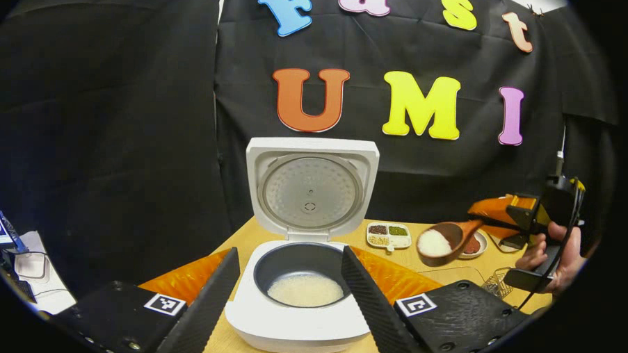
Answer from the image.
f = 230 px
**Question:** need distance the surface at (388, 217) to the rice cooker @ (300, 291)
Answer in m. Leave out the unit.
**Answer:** 0.639

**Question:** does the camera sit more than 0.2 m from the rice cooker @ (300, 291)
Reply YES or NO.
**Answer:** YES.

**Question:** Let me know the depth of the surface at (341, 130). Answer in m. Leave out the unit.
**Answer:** 0.852

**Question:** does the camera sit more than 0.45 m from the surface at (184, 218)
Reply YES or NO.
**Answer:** YES.

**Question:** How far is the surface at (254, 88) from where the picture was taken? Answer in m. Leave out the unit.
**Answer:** 0.829

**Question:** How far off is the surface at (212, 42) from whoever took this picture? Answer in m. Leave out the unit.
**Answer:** 0.710

